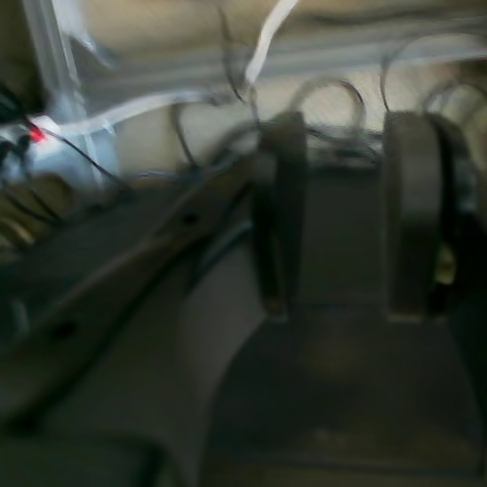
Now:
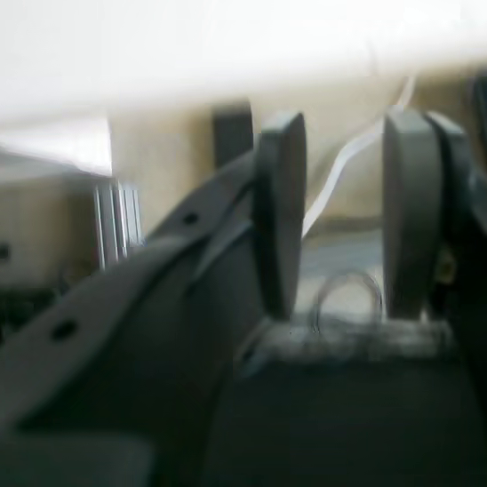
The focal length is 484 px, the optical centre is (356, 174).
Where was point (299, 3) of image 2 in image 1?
out of view
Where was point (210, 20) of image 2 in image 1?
out of view
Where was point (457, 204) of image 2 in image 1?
on the gripper
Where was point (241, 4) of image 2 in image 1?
out of view
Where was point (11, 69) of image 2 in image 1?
out of view
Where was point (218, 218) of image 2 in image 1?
on the gripper
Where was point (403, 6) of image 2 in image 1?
out of view
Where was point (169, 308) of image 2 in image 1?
on the gripper
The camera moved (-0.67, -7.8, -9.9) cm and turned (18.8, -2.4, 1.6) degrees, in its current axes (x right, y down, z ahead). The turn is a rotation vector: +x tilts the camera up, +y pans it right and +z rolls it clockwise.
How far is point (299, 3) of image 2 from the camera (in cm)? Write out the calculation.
Match in image 1: out of view, so can't triangulate
Estimated depth ≈ 18.2 cm
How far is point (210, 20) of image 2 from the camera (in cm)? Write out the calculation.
Match in image 1: out of view, so can't triangulate
Estimated depth ≈ 18.8 cm
